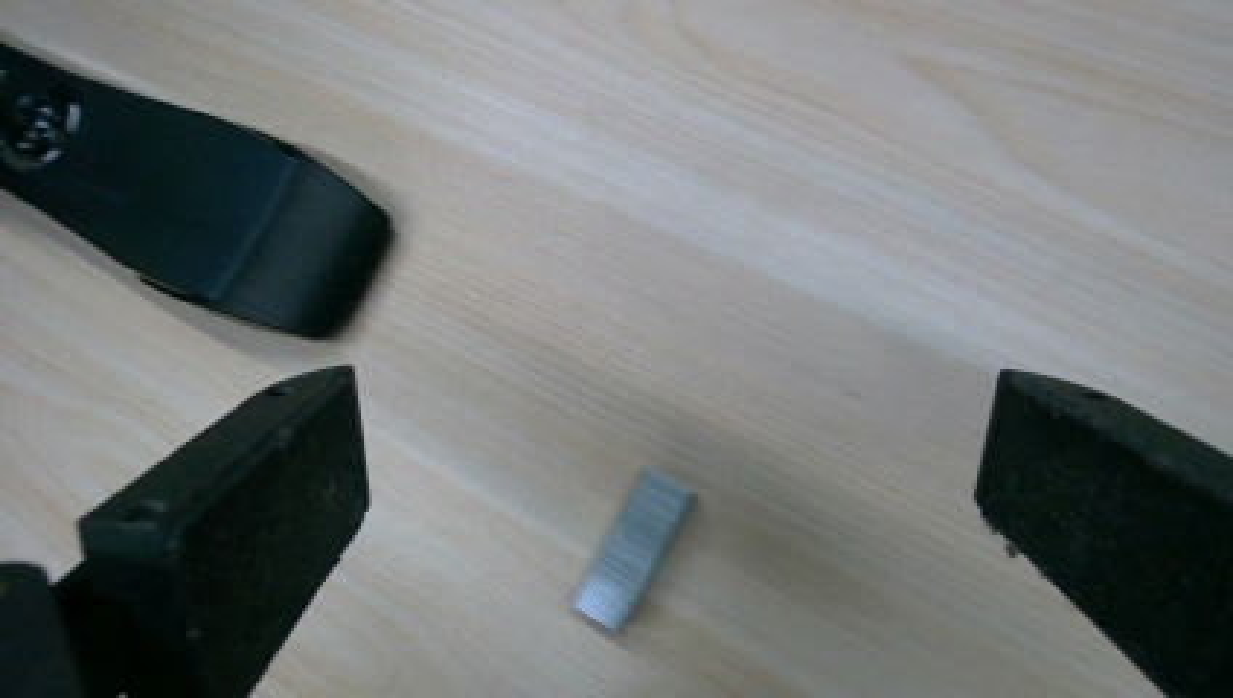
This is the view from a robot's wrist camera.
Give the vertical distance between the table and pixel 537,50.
Pixel 537,50 is 0.0 cm above the table.
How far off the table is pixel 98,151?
Pixel 98,151 is 1.6 cm above the table.
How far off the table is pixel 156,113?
Relative to the table, the height of pixel 156,113 is 1.5 cm.
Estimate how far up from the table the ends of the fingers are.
The tool tip's height over the table is 4.0 cm.
